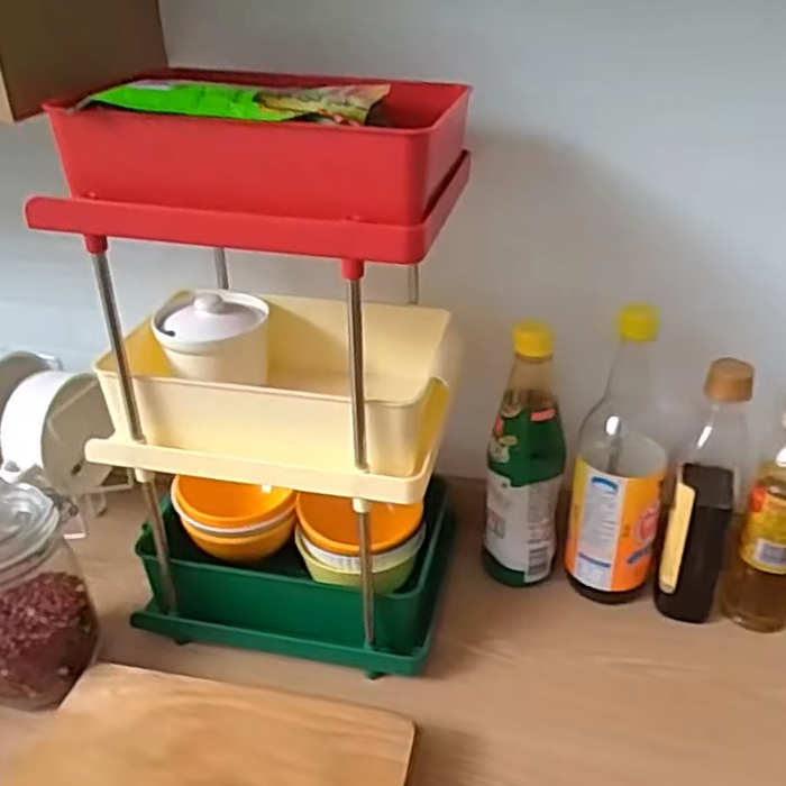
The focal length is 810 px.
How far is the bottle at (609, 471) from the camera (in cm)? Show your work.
Edges: (643, 302), (598, 601)
True size ≈ 26.5 cm
Size in pixels = sqrt((643 - 598)^2 + (601 - 302)^2) = 302 px
Distance from the camera = focal length * true size / size in pixels = 810 * 26.5 / 302 = 71.1 cm
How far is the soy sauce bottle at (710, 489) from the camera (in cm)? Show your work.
Edges: (736, 358), (682, 621)
True size ≈ 23.1 cm
Size in pixels = sqrt((736 - 682)^2 + (621 - 358)^2) = 268 px
Distance from the camera = focal length * true size / size in pixels = 810 * 23.1 / 268 = 69.8 cm
